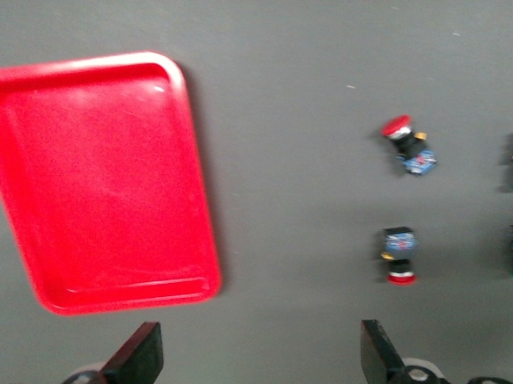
1. how much further does the gripper need to advance to be level with the tray near (98, 175)
12.2 in
2. Left or right of the gripper: the tray near (98, 175)?
left
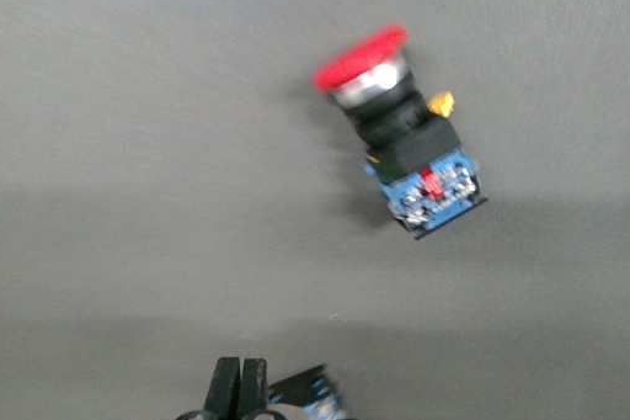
3. how much further does the gripper need to advance to be level with the red button near (398, 137)
0.9 in
4. Left or right of the gripper: the red button near (398, 137)?
right
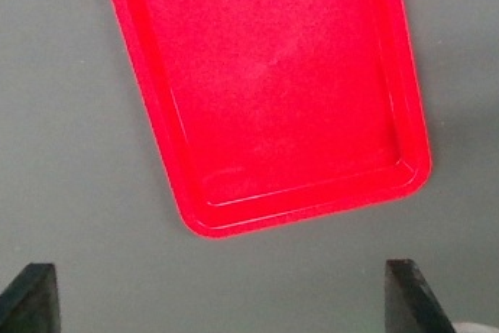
5. how much further does the gripper need to advance to be level with the red tray near (269, 51)
16.0 in
6. Left or right of the gripper: the red tray near (269, 51)?
right
